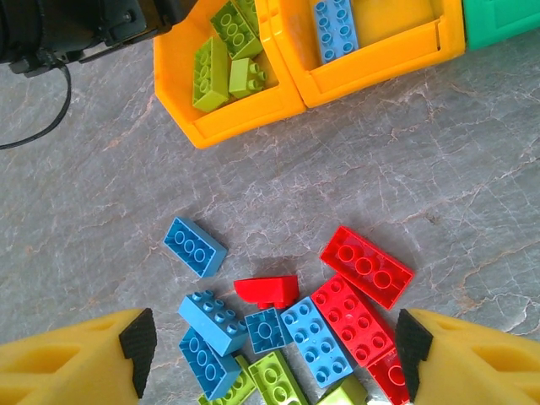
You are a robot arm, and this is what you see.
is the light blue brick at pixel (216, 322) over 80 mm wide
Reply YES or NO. NO
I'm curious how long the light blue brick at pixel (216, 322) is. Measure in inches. Somewhere around 3 in.
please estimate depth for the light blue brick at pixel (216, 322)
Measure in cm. 29 cm from the camera.
